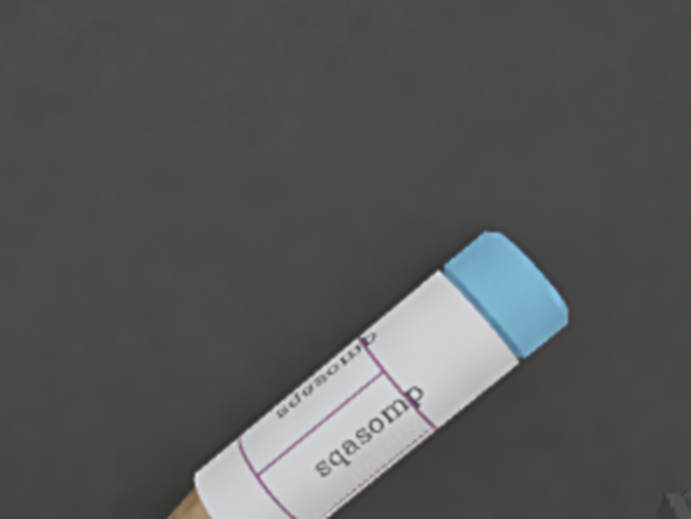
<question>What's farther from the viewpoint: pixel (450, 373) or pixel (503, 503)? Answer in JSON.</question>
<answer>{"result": "pixel (503, 503)"}</answer>
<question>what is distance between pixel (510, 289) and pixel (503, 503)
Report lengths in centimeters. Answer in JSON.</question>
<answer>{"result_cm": 4.1}</answer>
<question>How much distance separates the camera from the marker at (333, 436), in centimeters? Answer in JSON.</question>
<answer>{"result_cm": 11.9}</answer>
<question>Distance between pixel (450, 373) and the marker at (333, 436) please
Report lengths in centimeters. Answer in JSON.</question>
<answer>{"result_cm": 1.6}</answer>
